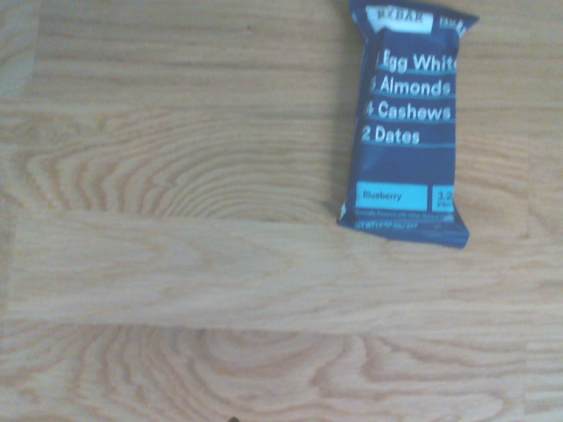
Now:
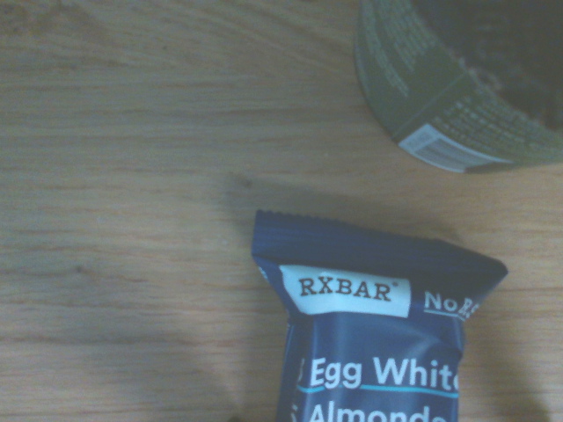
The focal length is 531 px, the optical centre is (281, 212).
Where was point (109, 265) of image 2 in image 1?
[264, 26]
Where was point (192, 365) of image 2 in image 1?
[310, 81]
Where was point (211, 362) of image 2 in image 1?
[321, 80]
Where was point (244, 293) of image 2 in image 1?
[337, 43]
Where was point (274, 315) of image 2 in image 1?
[354, 55]
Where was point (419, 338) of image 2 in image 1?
[436, 44]
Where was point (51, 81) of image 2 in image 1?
out of view
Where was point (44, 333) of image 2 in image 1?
[231, 62]
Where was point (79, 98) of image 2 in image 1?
out of view
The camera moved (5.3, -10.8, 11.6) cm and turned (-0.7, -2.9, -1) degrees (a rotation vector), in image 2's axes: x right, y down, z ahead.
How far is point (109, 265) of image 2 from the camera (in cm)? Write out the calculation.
In image 1: (264, 26)
Lens distortion: small
With the camera's turn undone = (264, 26) rotated by (0.7, 2.9, 1) degrees = (294, 19)
Shift in y = 19 - 265 = -246 px
Pixels from centre = 19 - 212 = -193 px
Depth = (focal length * move down - pixels from centre * move ahead) / shift = (531 * (-10.8) - (-193) * 11.6) / (-246) = (-5734.8 - (-2238.8)) / (-246) = -3496 / (-246) = 14.2 cm
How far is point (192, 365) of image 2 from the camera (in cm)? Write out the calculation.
In image 1: (310, 81)
Lens distortion: small
With the camera's turn undone = (310, 81) rotated by (0.7, 2.9, 1) degrees = (340, 74)
Shift in y = 74 - 365 = -291 px
Pixels from centre = 74 - 212 = -138 px
Depth = (focal length * move down - pixels from centre * move ahead) / shift = (531 * (-10.8) - (-138) * 11.6) / (-291) = (-5734.8 - (-1600.8)) / (-291) = -4134 / (-291) = 14.2 cm
